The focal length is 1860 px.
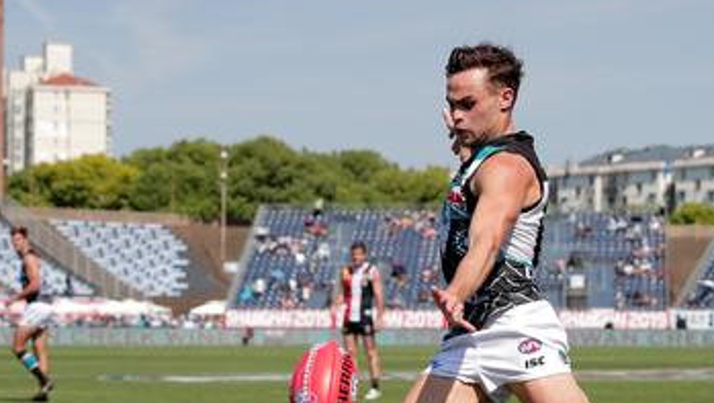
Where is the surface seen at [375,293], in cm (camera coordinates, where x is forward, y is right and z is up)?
(2920, 29, -145)

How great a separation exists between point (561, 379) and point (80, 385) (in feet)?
87.0

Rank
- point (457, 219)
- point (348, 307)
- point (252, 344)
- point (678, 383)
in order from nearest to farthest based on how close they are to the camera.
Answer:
point (457, 219), point (348, 307), point (678, 383), point (252, 344)

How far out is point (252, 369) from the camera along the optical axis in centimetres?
4422

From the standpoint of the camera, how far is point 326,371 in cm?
770

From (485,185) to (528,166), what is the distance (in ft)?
0.83

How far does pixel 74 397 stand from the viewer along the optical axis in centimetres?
2878

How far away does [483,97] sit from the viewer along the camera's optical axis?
26.0 ft

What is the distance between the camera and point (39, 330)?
26487 mm

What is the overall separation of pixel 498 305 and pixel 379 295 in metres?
20.7

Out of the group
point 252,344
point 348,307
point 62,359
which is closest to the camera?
point 348,307

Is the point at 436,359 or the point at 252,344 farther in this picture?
the point at 252,344

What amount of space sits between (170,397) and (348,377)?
21419 millimetres

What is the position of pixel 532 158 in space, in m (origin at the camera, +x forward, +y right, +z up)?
(7.86, 0.75, 0.18)

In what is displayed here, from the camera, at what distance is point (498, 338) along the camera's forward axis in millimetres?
7804

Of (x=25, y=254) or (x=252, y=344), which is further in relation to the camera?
(x=252, y=344)

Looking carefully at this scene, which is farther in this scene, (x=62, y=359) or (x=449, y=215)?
(x=62, y=359)

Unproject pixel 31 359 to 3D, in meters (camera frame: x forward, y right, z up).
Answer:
(26.53, -4.58, -2.23)

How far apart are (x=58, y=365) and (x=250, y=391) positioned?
16.6 meters

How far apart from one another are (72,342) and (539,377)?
231ft

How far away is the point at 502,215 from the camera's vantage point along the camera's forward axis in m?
7.50

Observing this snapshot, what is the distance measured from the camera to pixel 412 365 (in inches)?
1935

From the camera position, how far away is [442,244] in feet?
26.8
